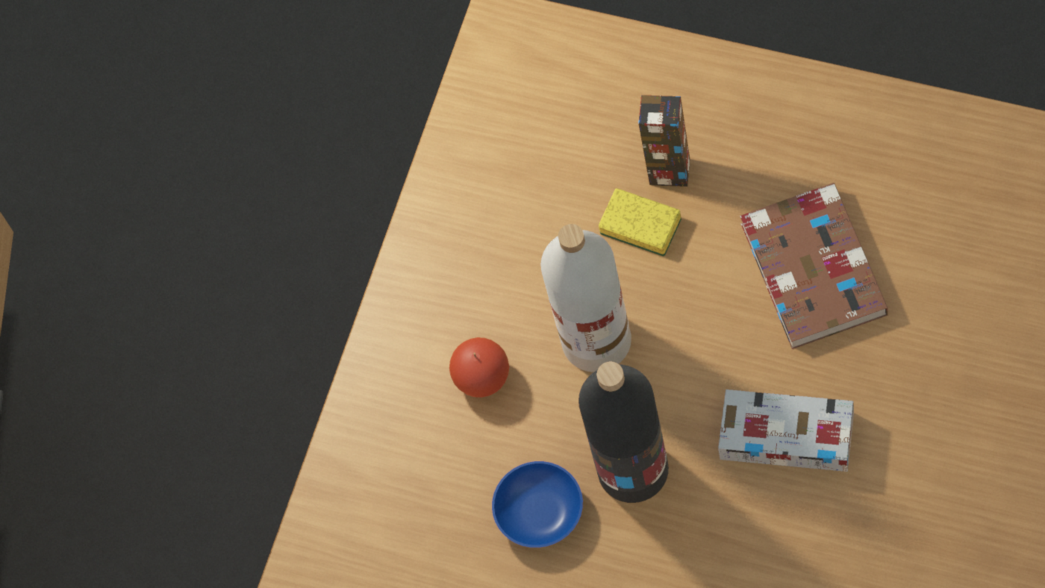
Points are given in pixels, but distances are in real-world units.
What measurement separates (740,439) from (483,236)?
447 millimetres

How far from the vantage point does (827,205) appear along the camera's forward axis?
3.697 metres

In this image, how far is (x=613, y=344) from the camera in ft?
11.846

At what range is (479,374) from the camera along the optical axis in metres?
3.618

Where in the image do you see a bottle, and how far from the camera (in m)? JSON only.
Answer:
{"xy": [586, 298], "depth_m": 3.465}

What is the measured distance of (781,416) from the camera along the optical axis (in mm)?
3573

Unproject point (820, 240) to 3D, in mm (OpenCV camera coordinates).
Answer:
(374, -67, 3679)

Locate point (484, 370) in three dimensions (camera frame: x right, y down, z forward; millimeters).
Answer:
(-46, 94, 3618)

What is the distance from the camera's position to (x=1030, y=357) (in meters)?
3.608

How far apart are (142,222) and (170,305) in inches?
6.08

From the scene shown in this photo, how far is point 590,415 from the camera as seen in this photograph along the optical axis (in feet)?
11.098

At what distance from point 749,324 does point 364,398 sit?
1.616 feet

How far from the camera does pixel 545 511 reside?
3.598 metres

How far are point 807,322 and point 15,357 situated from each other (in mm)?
1461

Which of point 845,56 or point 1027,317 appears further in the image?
point 845,56

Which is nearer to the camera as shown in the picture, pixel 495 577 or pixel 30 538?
pixel 495 577

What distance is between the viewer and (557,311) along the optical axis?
11.587 feet

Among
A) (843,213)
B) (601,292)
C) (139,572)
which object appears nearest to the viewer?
(601,292)
